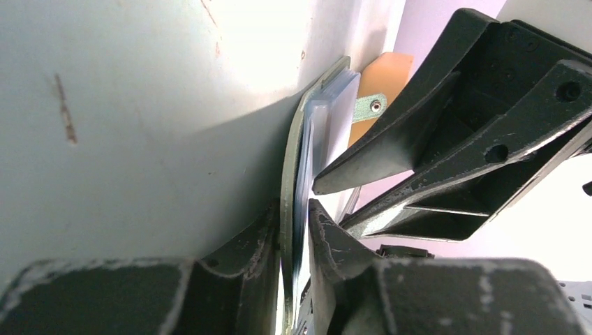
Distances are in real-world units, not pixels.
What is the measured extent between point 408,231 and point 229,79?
126 millimetres

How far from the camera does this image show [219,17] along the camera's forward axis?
7.4 centimetres

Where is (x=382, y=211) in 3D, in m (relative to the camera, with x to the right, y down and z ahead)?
(0.040, 0.020, 0.142)

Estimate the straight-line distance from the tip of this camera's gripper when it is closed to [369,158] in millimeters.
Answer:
52

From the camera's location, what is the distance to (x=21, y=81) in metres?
0.040

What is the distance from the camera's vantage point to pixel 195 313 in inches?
1.43

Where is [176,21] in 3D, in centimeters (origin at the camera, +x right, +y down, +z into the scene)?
(-2.5, -3.0, 6.1)

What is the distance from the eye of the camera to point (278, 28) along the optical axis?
4.14 inches

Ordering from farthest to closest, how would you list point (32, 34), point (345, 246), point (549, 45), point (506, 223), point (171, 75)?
point (506, 223)
point (549, 45)
point (345, 246)
point (171, 75)
point (32, 34)

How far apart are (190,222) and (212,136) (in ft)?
0.085

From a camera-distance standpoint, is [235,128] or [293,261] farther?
[293,261]

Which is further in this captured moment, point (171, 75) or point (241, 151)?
point (241, 151)

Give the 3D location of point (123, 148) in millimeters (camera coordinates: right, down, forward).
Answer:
(-34, -4, 58)

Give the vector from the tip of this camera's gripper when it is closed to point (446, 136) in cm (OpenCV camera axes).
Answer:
(8.9, -3.7, 2.6)

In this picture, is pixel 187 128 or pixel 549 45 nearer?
pixel 187 128

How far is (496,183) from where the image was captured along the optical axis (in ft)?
0.500

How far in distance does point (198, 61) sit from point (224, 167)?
0.117ft

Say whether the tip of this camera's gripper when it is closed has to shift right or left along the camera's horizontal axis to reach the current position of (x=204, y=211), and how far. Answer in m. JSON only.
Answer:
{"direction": "left", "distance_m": 0.027}

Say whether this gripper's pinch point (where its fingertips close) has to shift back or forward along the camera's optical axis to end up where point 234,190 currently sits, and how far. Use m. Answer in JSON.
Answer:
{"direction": "back", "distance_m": 0.041}

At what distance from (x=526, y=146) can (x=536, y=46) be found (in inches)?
1.89

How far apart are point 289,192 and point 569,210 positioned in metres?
0.771

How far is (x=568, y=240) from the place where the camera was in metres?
0.647

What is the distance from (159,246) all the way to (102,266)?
0.152ft

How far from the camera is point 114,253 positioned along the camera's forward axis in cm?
6.3

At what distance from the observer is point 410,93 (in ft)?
0.532

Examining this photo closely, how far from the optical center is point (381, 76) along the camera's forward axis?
28.2 centimetres

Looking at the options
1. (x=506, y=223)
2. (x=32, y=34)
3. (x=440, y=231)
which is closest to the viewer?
(x=32, y=34)
